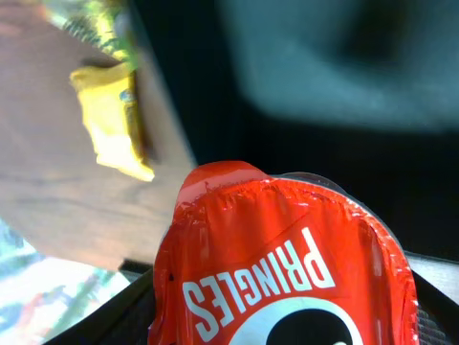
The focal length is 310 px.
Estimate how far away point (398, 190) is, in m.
0.22
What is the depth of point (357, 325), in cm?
7.2
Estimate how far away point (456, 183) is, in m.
0.21
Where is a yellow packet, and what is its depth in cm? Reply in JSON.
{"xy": [101, 84], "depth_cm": 26.3}
